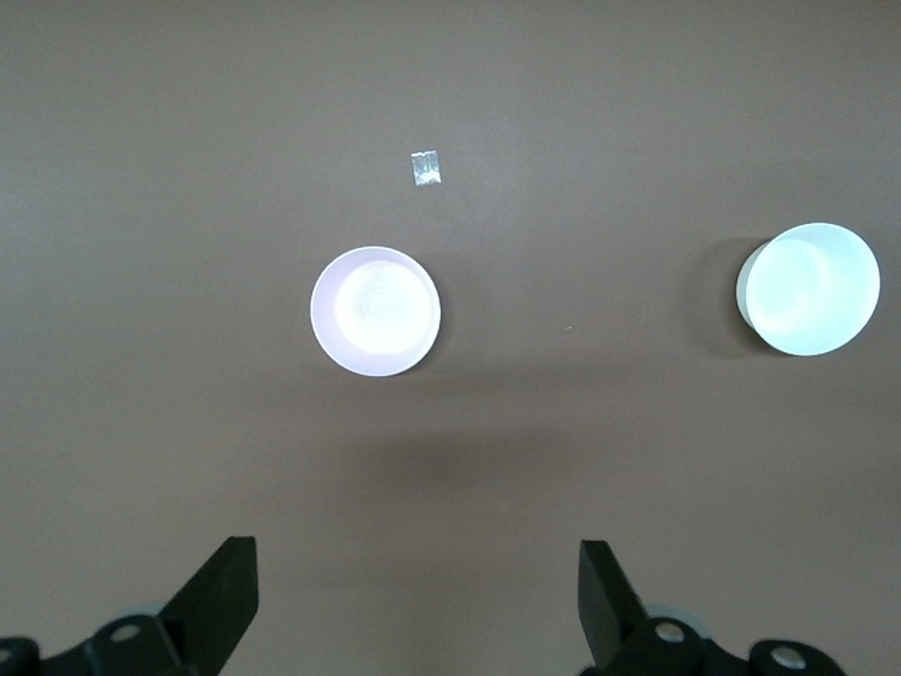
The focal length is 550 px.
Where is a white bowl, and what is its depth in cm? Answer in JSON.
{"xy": [810, 289], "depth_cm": 52.0}
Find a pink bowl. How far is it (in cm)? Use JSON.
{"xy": [376, 311], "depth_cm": 54.2}
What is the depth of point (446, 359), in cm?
54.8
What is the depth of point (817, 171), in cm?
51.1
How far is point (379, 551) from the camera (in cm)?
58.0
